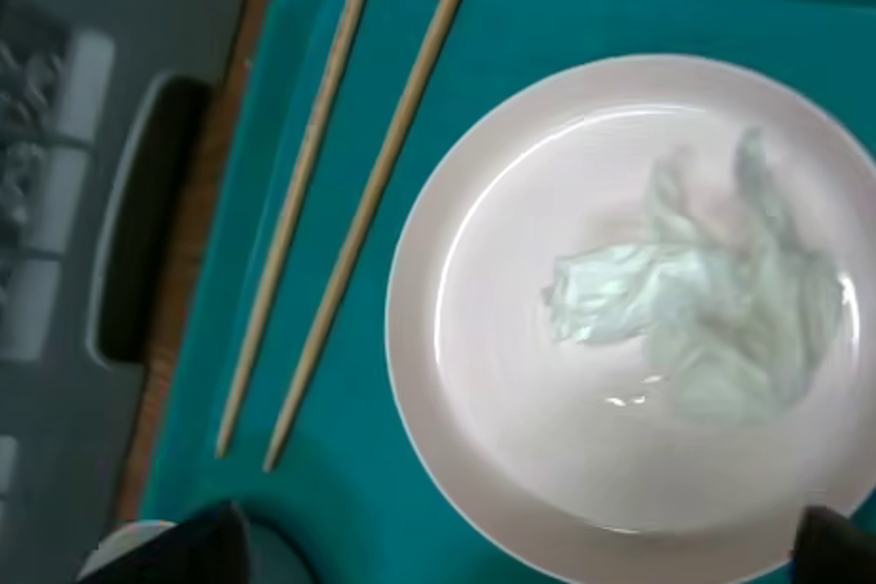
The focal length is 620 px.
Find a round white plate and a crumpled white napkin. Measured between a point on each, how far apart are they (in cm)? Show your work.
Round white plate: pixel (507, 429), depth ≈ 24.3 cm
Crumpled white napkin: pixel (704, 315), depth ≈ 22.0 cm
Offset in the image plane ≈ 8.4 cm
Depth offset = 24.3 - 22.0 = 2.3 cm
Straight-line distance = √(offset in the image plane² + depth offset²) = √(8.4² + 2.3²) = 8.7 cm
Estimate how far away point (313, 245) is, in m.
0.290
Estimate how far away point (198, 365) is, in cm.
30.3
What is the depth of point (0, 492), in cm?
28.4
